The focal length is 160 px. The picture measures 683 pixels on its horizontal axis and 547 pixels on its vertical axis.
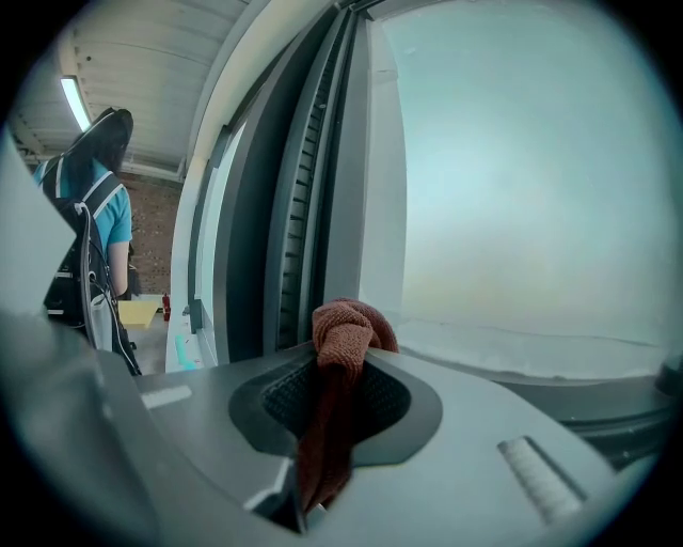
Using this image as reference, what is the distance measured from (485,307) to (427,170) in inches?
5.10

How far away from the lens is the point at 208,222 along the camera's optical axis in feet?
3.522

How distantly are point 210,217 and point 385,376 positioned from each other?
4.825ft

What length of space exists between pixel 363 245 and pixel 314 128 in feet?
0.406

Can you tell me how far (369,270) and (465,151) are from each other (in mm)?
149

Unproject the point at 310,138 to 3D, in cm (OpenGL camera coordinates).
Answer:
(-2.8, 11.4, -11.8)

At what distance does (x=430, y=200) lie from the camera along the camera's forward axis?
128 mm

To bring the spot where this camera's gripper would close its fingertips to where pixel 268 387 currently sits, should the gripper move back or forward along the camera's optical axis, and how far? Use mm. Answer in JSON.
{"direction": "back", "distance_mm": 56}

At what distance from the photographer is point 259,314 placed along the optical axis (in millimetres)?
131

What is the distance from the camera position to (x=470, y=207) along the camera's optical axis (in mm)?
107

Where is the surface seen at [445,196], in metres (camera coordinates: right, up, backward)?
(0.090, 0.063, -0.120)

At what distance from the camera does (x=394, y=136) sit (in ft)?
0.487

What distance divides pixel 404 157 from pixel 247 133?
178mm

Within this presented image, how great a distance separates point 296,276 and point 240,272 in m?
0.049

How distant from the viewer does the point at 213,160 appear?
46.91 inches

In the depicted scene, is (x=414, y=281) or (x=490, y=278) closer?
(x=490, y=278)

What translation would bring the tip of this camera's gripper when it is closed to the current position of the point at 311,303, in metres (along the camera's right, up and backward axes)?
(-0.019, 0.023, -0.026)

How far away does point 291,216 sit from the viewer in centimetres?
11.8

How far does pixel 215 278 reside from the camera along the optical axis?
15.1 cm

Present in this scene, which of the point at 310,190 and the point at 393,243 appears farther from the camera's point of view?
the point at 393,243

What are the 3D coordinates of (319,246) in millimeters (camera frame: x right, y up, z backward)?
(-19, 19, -133)

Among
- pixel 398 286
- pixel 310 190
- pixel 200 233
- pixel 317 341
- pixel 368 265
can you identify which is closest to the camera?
pixel 317 341

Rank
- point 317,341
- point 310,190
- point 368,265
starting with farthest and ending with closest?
1. point 368,265
2. point 310,190
3. point 317,341

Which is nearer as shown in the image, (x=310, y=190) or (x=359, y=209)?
(x=310, y=190)

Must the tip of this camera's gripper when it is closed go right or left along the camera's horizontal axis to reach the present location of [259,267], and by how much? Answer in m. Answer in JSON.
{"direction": "left", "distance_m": 0.064}

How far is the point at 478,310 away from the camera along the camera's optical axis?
3.98 inches

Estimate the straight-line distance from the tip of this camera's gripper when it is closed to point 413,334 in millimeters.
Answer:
76
